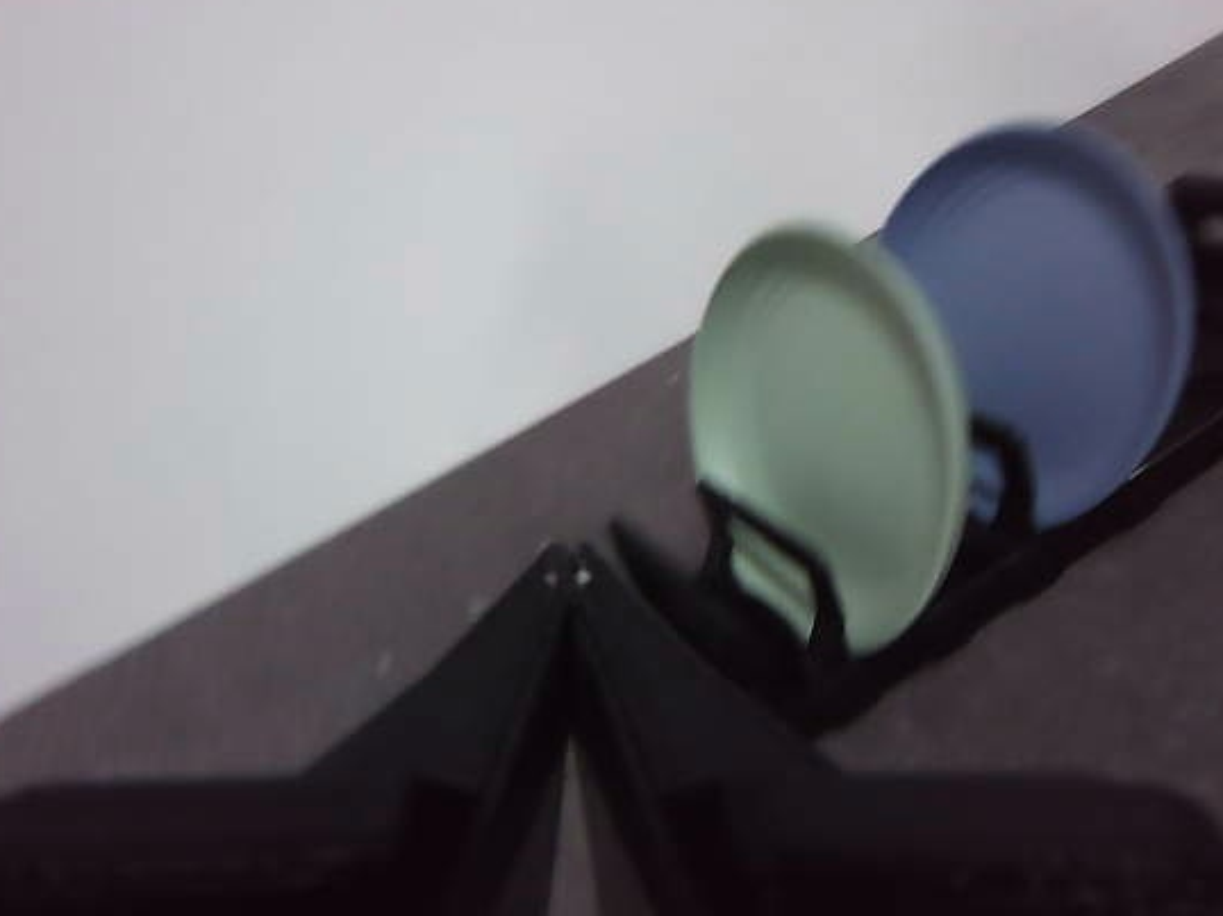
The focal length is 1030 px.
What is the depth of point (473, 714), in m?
0.088
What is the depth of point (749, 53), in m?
0.816
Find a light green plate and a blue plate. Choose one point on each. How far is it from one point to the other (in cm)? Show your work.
Light green plate: pixel (830, 414), depth ~ 48.7 cm
Blue plate: pixel (1037, 235), depth ~ 50.4 cm
Offset across the image ~ 13.6 cm
Depth offset = 50.4 - 48.7 = 1.7 cm
Distance = sqrt(offset across the image**2 + depth offset**2) = sqrt(13.6**2 + 1.7**2) = 13.7 cm
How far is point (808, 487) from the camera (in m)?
0.505
